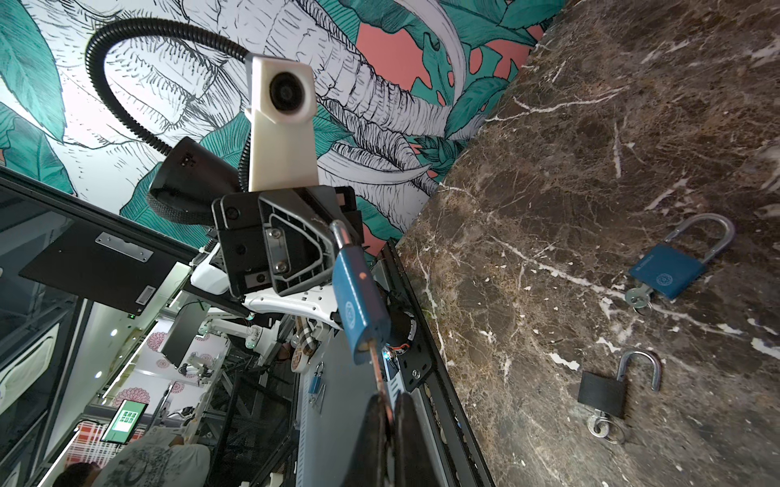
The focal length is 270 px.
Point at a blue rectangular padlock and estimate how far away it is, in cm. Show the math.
Pixel: (667, 269)
Edge pixels: (655, 289), (679, 251)
Span in pixels = sqrt((679 - 655)**2 + (289 - 251)**2) = 45 px
Actual span ~ 3.7 cm
Depth = focal length * actual span / span in pixels = 270 * 3.7 / 45 = 22.2 cm
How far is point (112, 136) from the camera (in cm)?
55.6
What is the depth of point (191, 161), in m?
0.221
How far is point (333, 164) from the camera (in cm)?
66.2
